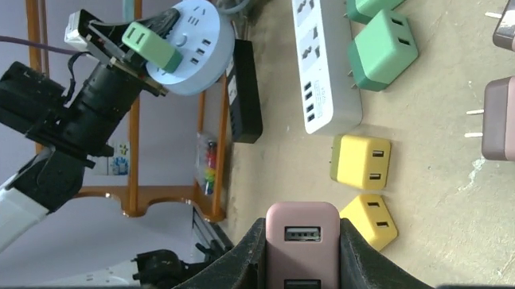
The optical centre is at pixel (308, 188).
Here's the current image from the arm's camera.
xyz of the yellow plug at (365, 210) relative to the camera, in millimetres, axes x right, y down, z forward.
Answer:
(44, 17, 264)
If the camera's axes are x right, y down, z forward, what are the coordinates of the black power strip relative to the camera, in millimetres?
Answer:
(-98, -166, 508)
